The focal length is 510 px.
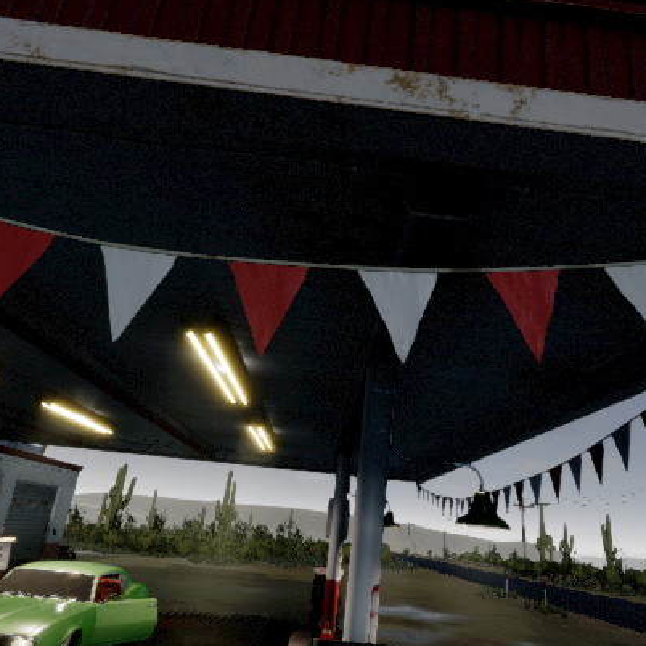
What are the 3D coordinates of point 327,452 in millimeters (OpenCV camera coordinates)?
(122, 3229, 12549)

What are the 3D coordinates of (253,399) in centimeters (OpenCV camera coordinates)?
(-107, 121, 798)

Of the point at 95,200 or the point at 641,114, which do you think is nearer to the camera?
the point at 641,114

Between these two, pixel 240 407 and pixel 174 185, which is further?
pixel 240 407

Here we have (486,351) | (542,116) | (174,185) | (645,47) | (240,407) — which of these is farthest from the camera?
(240,407)

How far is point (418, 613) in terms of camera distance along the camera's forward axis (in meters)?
17.4

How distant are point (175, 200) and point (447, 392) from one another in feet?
14.5

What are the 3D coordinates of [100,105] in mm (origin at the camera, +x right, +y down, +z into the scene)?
(-867, -847, 2135)

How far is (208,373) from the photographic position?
22.5ft

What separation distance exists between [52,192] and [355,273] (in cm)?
201

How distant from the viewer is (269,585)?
2307 centimetres

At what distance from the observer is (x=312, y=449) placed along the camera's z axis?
12290mm

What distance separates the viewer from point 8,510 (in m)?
19.9

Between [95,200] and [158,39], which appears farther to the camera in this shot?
[95,200]

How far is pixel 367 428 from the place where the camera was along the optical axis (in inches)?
188

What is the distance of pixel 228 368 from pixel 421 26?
4338 millimetres

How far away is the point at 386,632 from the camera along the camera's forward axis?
13.4 m

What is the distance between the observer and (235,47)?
208cm

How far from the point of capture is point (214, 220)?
3.38 meters

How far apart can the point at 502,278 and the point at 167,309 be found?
3604 mm

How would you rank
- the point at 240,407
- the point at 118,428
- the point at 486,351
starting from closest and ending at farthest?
the point at 486,351, the point at 240,407, the point at 118,428

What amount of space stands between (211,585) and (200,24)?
22721 millimetres

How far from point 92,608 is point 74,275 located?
658 centimetres
